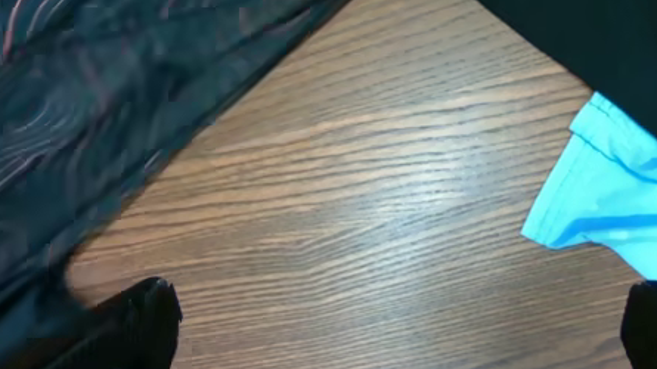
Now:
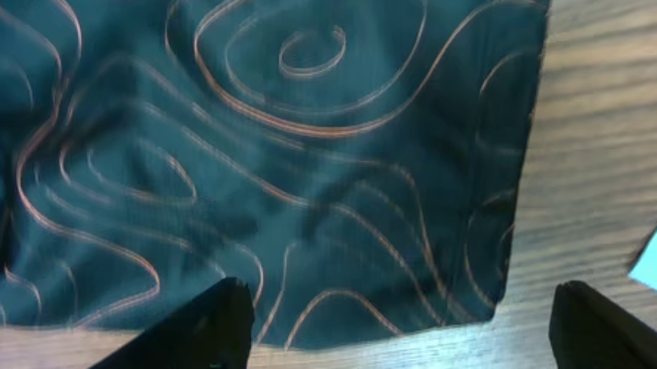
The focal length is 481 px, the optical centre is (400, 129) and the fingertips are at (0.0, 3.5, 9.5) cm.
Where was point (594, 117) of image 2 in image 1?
[488, 133]
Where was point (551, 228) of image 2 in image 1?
[469, 204]
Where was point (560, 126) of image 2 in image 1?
[469, 138]
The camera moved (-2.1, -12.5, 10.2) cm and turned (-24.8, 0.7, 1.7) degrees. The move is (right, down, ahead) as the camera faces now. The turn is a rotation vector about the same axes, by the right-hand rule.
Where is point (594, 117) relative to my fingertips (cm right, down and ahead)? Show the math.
Match in image 1: (488, 133)
Lens distortion: small
With the camera's turn undone = (488, 133) rotated by (24.8, -0.7, -1.7) degrees = (487, -91)
Disparity in y = -91 - 117 = -208 px
Pixels from centre = -91 - 129 = -220 px
Depth = (focal length · move down - pixels from centre · move ahead) / disparity = (481 · (-12.5) - (-220) · 10.2) / (-208) = (-6012.5 - (-2244)) / (-208) = -3768.5 / (-208) = 18.1 cm
Right of the camera = (x - centre x) · depth / focal length = (594 - 400) · 18.1 / 481 = 7.3 cm
Down from the camera = (y - centre y) · depth / focal length = (117 - 129) · 18.1 / 481 = -0.5 cm
Offset = (right, down, depth) - fingertips = (7.3, -0.5, 18.1) - (0.0, 3.5, 9.5) = (7.3, -4.0, 8.6) cm
Between the fingers? no
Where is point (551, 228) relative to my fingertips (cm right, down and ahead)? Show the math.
Match in image 1: (469, 204)
Lens distortion: small
With the camera's turn undone = (469, 204) rotated by (24.8, -0.7, -1.7) degrees = (464, -10)
Disparity in y = -10 - 228 = -238 px
Pixels from centre = -10 - 129 = -139 px
Depth = (focal length · move down - pixels from centre · move ahead) / disparity = (481 · (-12.5) - (-139) · 10.2) / (-238) = (-6012.5 - (-1417.8)) / (-238) = -4594.7 / (-238) = 19.3 cm
Right of the camera = (x - centre x) · depth / focal length = (551 - 400) · 19.3 / 481 = 6.1 cm
Down from the camera = (y - centre y) · depth / focal length = (228 - 129) · 19.3 / 481 = 4.0 cm
Offset = (right, down, depth) - fingertips = (6.1, 4.0, 19.3) - (0.0, 3.5, 9.5) = (6.1, 0.5, 9.8) cm
Between the fingers? no
